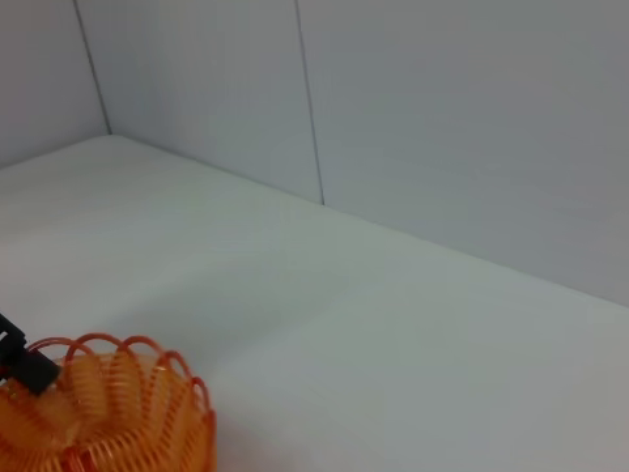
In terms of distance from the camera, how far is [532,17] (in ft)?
1.44

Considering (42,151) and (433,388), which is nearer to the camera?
(433,388)

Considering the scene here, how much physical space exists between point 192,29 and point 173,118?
0.12 metres

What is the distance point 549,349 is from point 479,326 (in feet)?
0.15

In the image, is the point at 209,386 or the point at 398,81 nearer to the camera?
the point at 209,386

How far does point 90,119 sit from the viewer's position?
928 mm

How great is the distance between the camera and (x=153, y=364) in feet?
1.42

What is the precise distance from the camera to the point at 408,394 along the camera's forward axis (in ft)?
1.41

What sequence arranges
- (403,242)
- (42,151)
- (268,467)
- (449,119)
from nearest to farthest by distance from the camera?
(268,467), (449,119), (403,242), (42,151)

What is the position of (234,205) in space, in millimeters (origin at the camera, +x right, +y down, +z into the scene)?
(-71, -27, 702)

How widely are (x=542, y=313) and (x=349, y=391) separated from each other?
13.3cm

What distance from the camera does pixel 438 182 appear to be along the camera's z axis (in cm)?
54.7

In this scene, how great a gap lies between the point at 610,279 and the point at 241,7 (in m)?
0.35

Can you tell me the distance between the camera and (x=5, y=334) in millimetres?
397

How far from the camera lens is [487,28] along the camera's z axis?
463mm

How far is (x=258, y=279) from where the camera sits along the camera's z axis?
57.2 centimetres

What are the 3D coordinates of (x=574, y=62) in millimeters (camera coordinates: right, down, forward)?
(139, -93, 430)

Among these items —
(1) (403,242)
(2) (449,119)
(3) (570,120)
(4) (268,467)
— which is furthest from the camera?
(1) (403,242)

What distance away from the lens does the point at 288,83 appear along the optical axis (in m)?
0.63

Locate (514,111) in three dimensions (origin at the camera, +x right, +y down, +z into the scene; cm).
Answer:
(11.8, -7.3, 47.3)

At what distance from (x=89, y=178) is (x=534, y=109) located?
0.51 meters

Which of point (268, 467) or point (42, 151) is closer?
point (268, 467)

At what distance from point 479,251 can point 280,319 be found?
14.6cm
